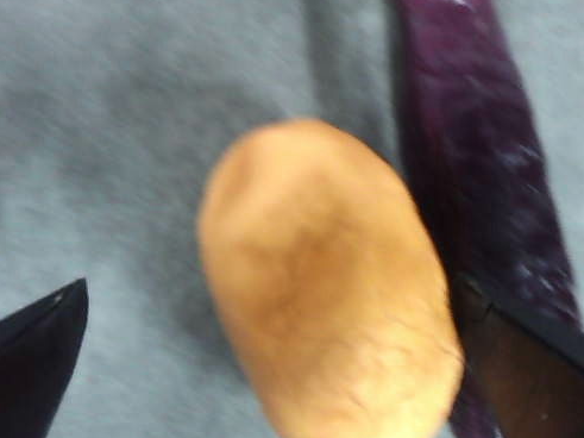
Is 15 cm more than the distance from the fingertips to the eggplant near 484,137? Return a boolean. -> True
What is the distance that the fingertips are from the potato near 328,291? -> 15 mm, roughly.
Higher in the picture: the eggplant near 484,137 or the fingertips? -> In the picture, the eggplant near 484,137 appears higher than the fingertips.
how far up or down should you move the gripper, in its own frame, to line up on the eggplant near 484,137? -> It's 32 mm up in the gripper's frame.
